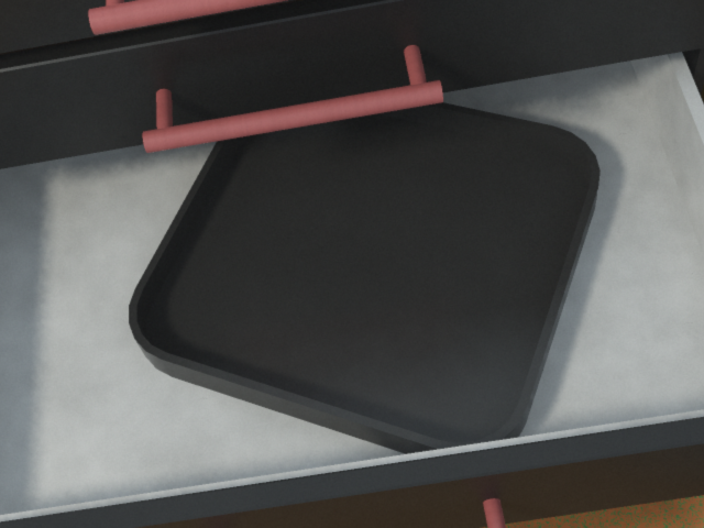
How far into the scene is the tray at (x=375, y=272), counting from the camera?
approximately 58.2 centimetres
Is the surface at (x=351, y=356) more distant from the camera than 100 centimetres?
no
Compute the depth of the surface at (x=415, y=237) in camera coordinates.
approximately 59.2 centimetres
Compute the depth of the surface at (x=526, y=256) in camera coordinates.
approximately 57.7 centimetres
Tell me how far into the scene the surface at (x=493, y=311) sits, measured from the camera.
approximately 56.1 centimetres
